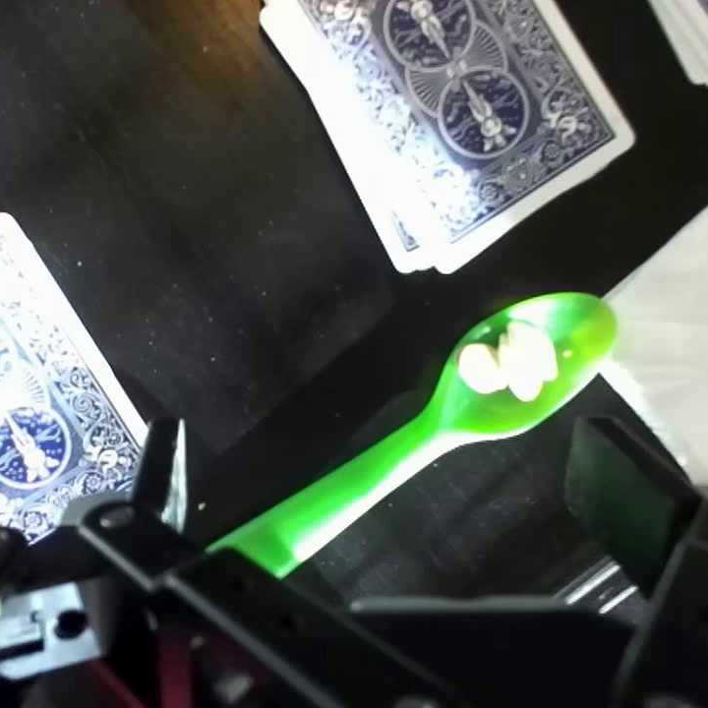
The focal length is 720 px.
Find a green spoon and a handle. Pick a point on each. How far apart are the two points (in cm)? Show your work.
Green spoon: pixel (466, 416), depth ~ 19.9 cm
Handle: pixel (278, 539), depth ~ 20.5 cm
Offset across the image ~ 6.3 cm
Depth offset = 20.5 - 19.9 = 0.6 cm
Distance = sqrt(offset across the image**2 + depth offset**2) = sqrt(6.3**2 + 0.6**2) = 6.3 cm
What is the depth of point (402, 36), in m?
0.20
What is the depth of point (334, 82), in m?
0.20
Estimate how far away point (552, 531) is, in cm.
21.6
